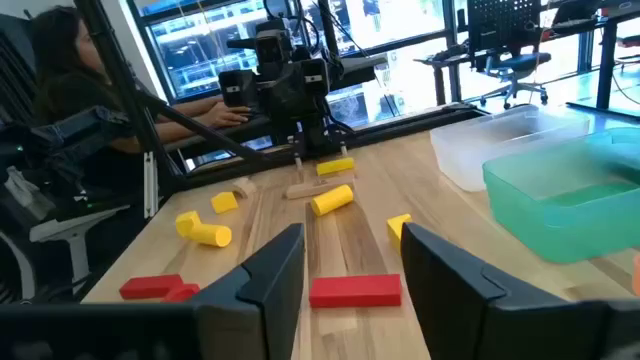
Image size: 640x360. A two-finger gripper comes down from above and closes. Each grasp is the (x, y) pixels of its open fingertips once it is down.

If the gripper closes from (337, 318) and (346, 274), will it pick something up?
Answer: Yes

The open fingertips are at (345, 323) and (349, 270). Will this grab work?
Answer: Yes

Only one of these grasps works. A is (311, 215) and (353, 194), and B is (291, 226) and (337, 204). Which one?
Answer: A

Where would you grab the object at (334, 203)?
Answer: [[308, 215], [359, 196]]

